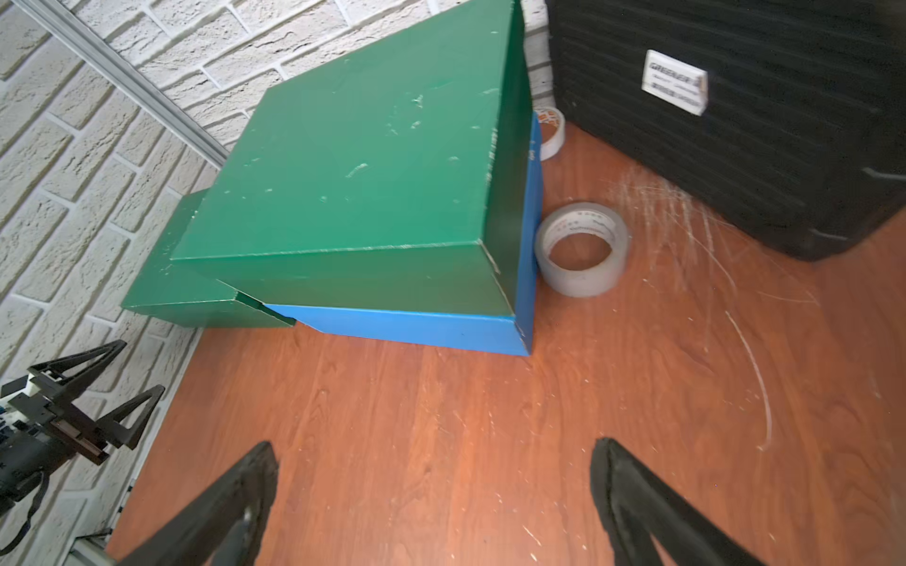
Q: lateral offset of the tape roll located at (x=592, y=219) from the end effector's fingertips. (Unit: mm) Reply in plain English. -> With respect to the gripper tips, the lateral displacement of the tape roll located at (x=592, y=219) is 181 millimeters right.
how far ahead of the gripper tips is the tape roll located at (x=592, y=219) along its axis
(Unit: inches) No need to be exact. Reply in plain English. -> Depth-wise, along the approach, the tape roll located at (x=592, y=219) lies in front of the fingers by 12 inches.
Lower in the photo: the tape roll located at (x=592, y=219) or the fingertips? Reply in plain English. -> In the photo, the fingertips appear lower than the tape roll located at (x=592, y=219).
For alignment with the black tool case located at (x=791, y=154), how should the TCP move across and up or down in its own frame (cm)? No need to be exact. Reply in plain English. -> The in-plane displacement from the gripper axis to the black tool case located at (x=791, y=154) amounts to 27 centimeters right and 6 centimeters up.
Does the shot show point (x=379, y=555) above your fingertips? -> No.
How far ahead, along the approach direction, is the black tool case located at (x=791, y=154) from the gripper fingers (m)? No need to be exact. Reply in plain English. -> Projected onto the approach axis, the distance from the fingertips to the black tool case located at (x=791, y=154) comes to 0.20 meters.
